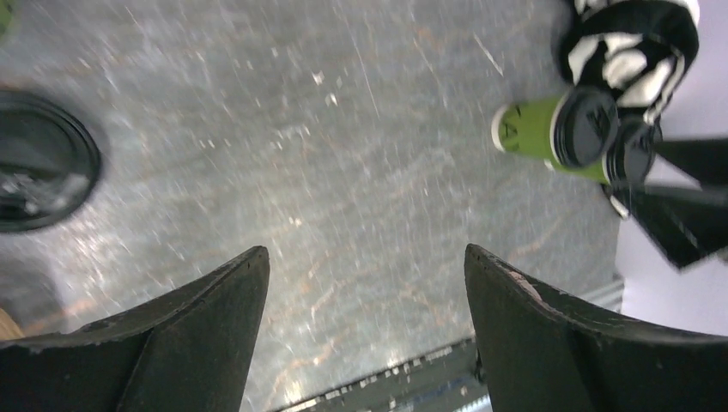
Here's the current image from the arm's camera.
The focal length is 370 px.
How close are the fingertips to the cup at pixel column 555, row 129, distance-wise?
[A] 0.72 metres [B] 0.33 metres
[B] 0.33 metres
Quick one: depth of the lid at pixel column 587, row 120?
[A] 0.39 metres [B] 0.64 metres
[A] 0.39 metres
Where is the lid at pixel column 587, row 120 left-right relative to the gripper fingers, and how far?
[A] right: 0.24 metres [B] left: 0.24 metres
[A] right: 0.24 metres
